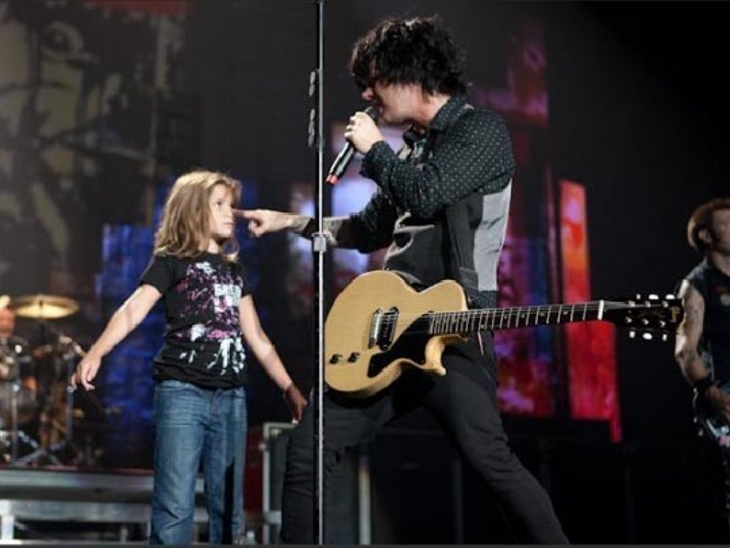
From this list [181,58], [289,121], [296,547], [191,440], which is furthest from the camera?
[181,58]

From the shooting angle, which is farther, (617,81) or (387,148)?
(617,81)

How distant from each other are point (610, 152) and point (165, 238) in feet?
14.8

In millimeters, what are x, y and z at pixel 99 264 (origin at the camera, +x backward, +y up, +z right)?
(-9051, 75, -2108)

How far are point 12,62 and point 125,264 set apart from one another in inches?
71.6

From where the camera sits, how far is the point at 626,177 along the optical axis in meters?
7.92

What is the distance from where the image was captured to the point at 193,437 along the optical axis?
13.1ft

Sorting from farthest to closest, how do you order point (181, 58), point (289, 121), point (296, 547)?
point (181, 58) > point (289, 121) > point (296, 547)

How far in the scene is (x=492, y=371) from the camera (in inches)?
138

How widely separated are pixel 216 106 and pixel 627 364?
3.56 metres

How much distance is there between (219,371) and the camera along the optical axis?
401 cm

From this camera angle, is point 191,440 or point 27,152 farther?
point 27,152

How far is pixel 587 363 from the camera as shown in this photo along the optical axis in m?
8.68

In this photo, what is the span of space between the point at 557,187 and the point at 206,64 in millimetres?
2831

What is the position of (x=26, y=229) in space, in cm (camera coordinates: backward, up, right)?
(-906, 35, -269)

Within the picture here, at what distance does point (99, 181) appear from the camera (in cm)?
916

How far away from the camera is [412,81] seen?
3.60 m

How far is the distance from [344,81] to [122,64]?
175 inches

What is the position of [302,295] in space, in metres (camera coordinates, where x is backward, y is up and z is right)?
(-8.58, -0.16, -0.47)

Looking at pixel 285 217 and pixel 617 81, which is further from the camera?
pixel 617 81

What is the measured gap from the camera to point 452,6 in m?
6.46

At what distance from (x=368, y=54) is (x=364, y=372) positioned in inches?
39.9

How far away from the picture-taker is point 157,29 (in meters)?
9.11
